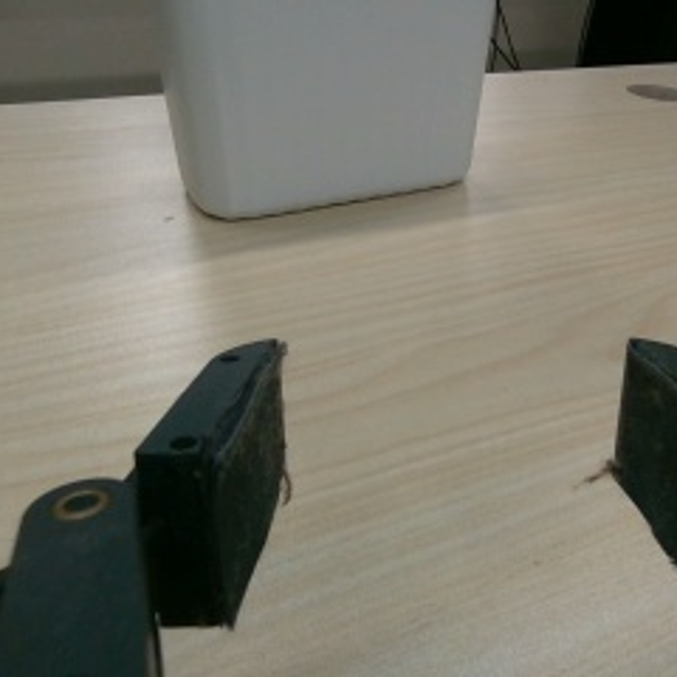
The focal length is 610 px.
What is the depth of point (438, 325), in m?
0.22
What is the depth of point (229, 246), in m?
0.26
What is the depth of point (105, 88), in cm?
141.9
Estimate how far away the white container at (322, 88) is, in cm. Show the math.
Physical size: about 13.9 cm
Edges: (170, 108), (478, 108)
Size in pixels = 478 - 170 = 308 px
Depth = focal length * physical size / size in pixels = 610 * 13.9 / 308 = 27.5 cm
